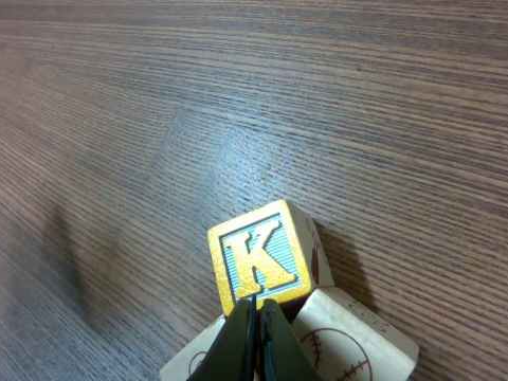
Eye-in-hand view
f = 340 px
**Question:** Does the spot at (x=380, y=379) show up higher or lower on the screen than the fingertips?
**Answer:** Lower.

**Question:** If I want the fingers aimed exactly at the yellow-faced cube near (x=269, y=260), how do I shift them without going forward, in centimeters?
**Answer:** Right by 0.3 cm / up by 0.9 cm.

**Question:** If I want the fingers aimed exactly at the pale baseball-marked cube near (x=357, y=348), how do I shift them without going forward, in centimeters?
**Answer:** Right by 2.5 cm / down by 0.2 cm.

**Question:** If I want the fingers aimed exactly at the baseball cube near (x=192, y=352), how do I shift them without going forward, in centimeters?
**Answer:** Left by 2.0 cm / down by 1.9 cm.

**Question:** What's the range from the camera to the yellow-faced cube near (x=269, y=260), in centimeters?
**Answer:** About 10.3 cm.

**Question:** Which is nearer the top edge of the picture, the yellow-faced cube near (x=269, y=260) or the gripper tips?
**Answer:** The yellow-faced cube near (x=269, y=260).

